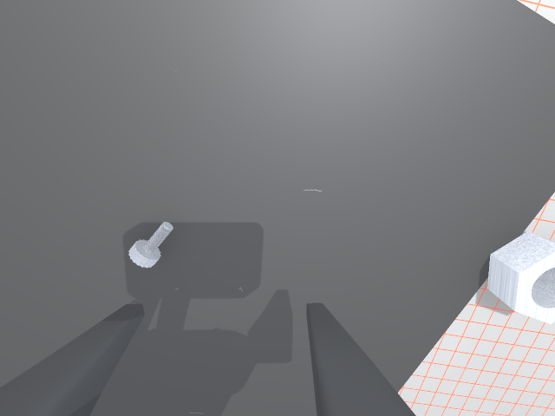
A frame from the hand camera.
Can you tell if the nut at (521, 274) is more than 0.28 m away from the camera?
no
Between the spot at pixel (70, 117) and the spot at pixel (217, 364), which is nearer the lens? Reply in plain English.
That would be the spot at pixel (70, 117).
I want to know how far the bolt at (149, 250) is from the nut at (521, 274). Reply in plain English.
Straight line: 0.184 m.
